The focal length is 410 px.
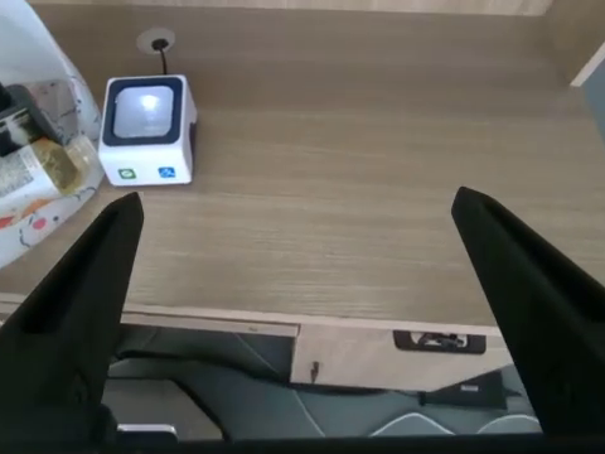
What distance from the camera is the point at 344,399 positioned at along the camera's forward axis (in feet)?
3.414

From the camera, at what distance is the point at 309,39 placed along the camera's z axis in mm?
592

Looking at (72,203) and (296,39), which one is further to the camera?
(296,39)

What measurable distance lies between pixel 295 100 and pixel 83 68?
0.991ft

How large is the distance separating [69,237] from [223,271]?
177mm

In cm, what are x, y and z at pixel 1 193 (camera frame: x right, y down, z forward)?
(-31.3, -3.5, 39.6)

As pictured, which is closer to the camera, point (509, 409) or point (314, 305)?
point (314, 305)

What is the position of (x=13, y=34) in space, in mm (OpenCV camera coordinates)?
(-346, -231, 454)

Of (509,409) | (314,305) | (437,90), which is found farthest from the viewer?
(509,409)

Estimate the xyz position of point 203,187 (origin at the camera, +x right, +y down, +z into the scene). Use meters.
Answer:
(-0.114, -0.046, 0.463)

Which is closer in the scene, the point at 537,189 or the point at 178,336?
the point at 537,189

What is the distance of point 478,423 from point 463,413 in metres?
0.039

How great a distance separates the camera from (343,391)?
3.439 feet

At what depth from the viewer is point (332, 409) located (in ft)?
3.368

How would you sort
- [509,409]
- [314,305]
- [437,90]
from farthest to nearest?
[509,409] → [437,90] → [314,305]

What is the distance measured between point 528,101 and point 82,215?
57.4 centimetres

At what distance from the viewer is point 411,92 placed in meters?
0.553

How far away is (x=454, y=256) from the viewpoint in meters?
0.448

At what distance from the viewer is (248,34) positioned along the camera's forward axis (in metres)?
0.592

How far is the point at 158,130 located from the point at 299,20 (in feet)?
1.011

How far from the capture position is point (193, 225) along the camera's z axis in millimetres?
439

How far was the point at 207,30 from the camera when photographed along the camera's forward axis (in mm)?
590

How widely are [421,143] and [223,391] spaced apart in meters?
0.802
